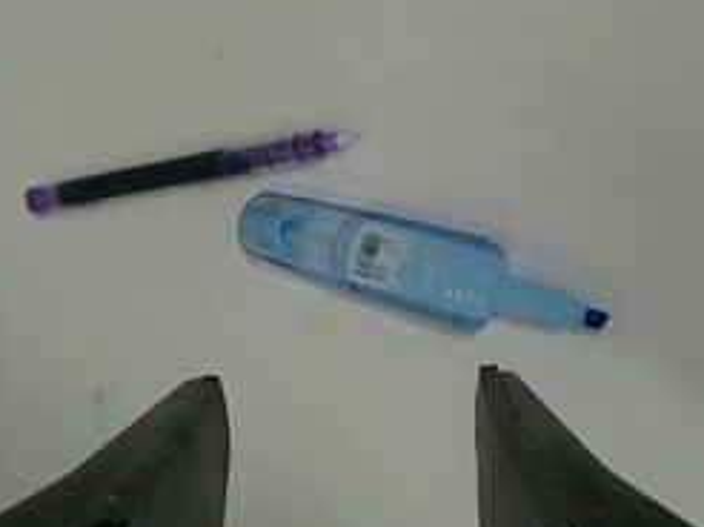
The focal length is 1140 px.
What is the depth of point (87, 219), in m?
0.378
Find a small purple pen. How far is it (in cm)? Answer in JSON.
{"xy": [310, 144], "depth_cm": 34.5}
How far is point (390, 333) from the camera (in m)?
0.330
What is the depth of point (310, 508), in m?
0.330
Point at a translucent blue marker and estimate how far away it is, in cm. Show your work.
Position in the image: (436, 273)
Edges: (409, 314), (437, 226)
Span in the image = sqrt((437 - 409)^2 + (314 - 226)^2) = 92 px
True span ≈ 2.6 cm
Distance = focal length * true span / span in the image = 1140 * 2.6 / 92 = 32.2 cm
